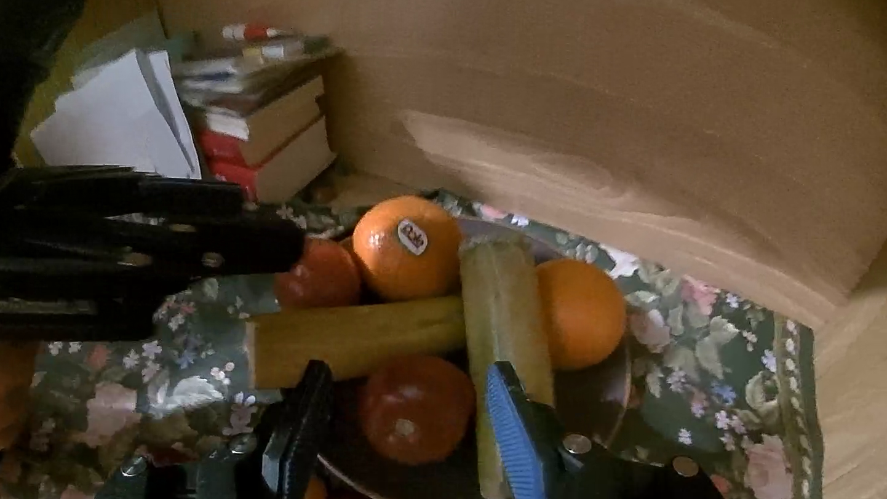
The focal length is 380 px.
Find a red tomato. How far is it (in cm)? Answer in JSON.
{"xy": [323, 278], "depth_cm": 18.0}
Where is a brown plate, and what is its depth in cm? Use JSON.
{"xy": [590, 397], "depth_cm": 17.7}
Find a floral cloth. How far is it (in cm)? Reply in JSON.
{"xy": [723, 378], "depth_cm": 19.4}
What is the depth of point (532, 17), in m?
0.19
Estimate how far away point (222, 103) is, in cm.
23.0
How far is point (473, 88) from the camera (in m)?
0.25
